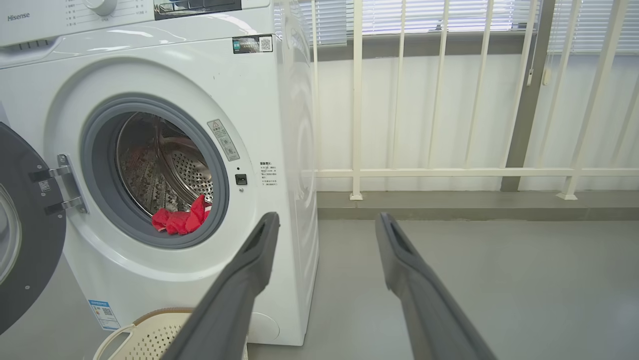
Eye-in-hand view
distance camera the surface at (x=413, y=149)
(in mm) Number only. 1256
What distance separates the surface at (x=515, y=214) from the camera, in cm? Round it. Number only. 112
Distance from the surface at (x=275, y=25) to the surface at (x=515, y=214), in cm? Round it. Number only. 131
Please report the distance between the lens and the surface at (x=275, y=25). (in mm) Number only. 378
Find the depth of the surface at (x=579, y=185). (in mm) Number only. 1193
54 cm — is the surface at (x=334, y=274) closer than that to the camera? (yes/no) No.
